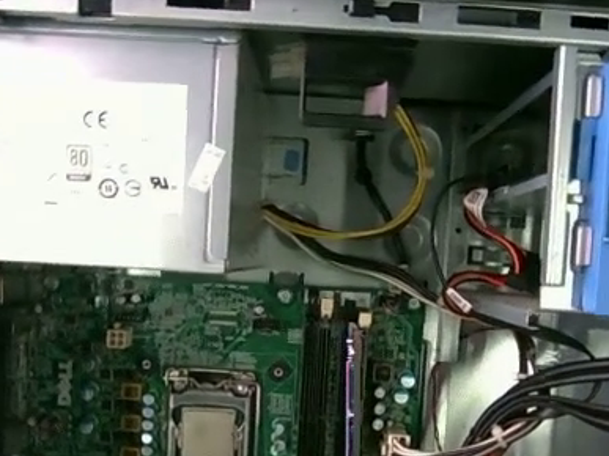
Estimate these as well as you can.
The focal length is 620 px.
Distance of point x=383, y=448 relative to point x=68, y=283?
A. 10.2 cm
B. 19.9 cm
B

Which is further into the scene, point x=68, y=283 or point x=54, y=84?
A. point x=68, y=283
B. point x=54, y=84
A

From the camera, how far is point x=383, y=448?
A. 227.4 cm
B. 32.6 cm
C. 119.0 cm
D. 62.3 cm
B

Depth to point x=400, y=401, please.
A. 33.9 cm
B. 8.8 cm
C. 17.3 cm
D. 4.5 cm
A

